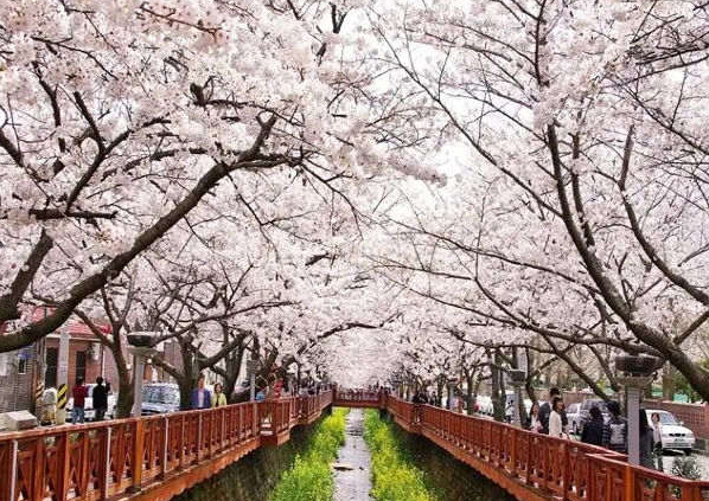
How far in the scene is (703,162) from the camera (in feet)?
28.7

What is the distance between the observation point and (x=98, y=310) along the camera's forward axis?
2088 centimetres

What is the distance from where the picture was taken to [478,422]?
1940 cm

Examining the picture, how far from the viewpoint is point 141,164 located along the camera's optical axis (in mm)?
9900

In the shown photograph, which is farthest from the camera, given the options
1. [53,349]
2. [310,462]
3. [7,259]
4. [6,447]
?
[53,349]

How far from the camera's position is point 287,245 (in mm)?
18412

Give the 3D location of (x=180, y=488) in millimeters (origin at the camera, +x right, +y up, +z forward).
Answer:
(-2665, -3656, 13333)

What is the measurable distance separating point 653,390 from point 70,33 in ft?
188

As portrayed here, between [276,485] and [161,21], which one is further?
[276,485]

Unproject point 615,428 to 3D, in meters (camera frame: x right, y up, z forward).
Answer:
(3.99, -2.71, 13.23)

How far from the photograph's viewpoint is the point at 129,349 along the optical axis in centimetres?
1383

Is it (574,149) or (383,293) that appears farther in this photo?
(383,293)

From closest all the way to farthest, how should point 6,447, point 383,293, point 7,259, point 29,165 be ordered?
1. point 6,447
2. point 29,165
3. point 7,259
4. point 383,293

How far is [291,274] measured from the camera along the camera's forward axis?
19480mm

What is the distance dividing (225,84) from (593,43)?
352 centimetres

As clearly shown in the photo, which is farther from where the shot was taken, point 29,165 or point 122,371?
point 122,371

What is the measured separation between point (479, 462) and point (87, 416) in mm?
16546

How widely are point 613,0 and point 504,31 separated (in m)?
3.57

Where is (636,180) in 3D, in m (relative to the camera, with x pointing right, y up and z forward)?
(4.10, 1.02, 12.59)

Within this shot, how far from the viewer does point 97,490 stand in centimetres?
936

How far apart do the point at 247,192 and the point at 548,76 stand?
625cm

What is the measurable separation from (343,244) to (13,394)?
22150 mm

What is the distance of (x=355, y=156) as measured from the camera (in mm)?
8141
